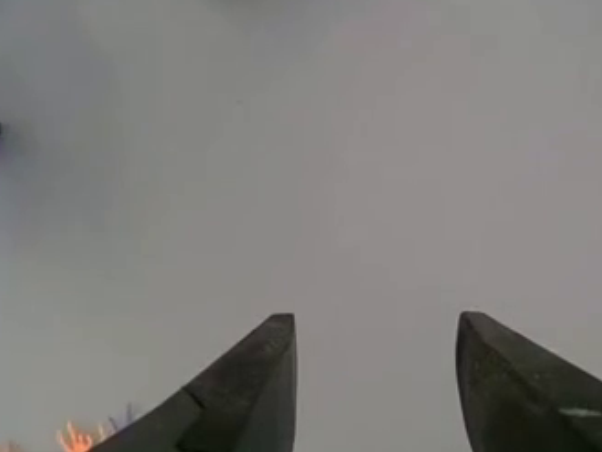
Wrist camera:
**Is point (x=63, y=193) more remote from the camera than point (x=500, y=86)?
(A) No
(B) Yes**
B

**Is point (x=372, y=21) more remote from the camera than point (x=88, y=432)?
(A) No
(B) Yes**
B

**Is point (x=332, y=189) more remote from the camera than point (x=432, y=396)?
(A) Yes
(B) No**
A

**I'm wondering how far point (x=332, y=189) is from point (x=500, y=86).
(A) 6 cm
(B) 12 cm
(C) 18 cm
(D) 8 cm**
D

**Estimate the camera's range to point (x=258, y=235).
(A) 49 cm
(B) 26 cm
(C) 92 cm**
B

